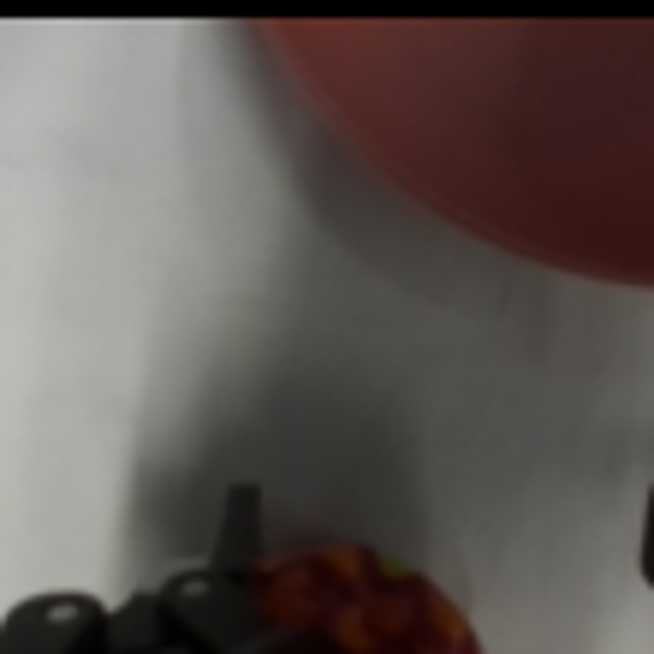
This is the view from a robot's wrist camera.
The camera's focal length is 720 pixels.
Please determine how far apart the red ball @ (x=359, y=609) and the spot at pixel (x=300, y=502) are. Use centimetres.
Approx. 4.5 centimetres.
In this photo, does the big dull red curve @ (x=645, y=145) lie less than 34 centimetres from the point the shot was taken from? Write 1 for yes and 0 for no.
1
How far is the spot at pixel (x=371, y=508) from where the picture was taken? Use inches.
Approx. 7.3 inches.
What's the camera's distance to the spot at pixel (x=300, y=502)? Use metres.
Approx. 0.183 metres.
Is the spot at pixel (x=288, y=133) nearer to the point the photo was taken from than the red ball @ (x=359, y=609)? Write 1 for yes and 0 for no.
0
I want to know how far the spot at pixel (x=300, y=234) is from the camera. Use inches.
Approx. 7.2 inches.
